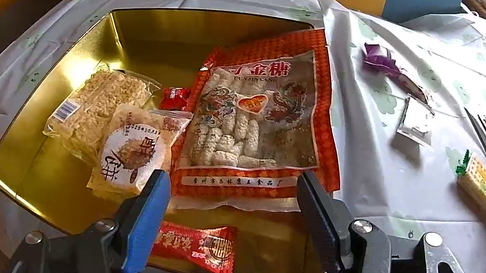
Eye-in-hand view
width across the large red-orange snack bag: 11.7 centimeters
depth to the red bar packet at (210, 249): 15.3 centimeters
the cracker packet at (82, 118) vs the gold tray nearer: the cracker packet
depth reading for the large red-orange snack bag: 22.7 centimeters
